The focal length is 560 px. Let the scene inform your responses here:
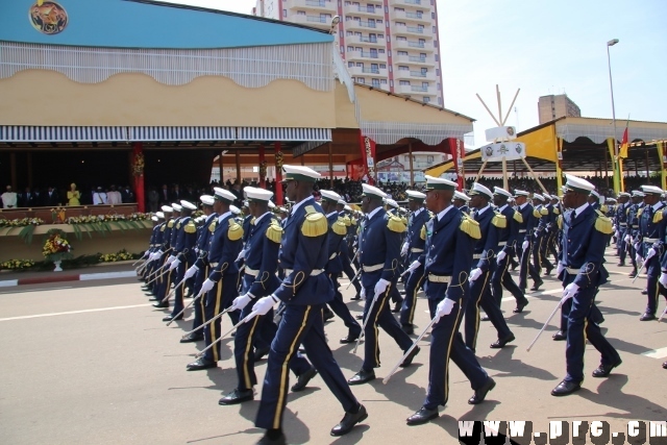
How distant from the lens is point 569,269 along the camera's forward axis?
5.21m

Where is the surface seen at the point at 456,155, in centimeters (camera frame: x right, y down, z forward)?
(527, -284, 2375)

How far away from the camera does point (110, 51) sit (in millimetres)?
18047

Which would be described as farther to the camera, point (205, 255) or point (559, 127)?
point (559, 127)

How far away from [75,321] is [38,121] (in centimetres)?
1110

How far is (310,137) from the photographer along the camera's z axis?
20.5 m

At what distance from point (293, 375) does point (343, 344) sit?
129 centimetres

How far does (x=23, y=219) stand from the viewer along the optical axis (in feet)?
53.3

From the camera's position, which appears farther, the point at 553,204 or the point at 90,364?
the point at 553,204

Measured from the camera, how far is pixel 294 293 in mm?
4027

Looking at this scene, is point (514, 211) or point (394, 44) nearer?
point (514, 211)

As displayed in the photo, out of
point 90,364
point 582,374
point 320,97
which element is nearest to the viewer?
point 582,374

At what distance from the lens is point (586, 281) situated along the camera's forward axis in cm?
481

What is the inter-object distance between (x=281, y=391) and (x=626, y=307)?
6509 millimetres

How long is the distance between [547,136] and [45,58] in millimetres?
20513

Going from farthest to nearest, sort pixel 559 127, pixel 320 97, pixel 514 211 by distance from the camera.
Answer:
pixel 559 127 → pixel 320 97 → pixel 514 211

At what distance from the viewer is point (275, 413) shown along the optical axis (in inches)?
155

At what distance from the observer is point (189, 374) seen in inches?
227

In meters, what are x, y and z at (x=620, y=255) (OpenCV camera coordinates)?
(6.84, 0.79, 13.27)

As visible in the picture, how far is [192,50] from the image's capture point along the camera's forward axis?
18953 millimetres

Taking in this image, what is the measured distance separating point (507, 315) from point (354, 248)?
6.15 m

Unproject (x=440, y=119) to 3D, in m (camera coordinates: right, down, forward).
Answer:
(4.44, -4.29, 23.14)

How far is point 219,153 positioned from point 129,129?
7003mm
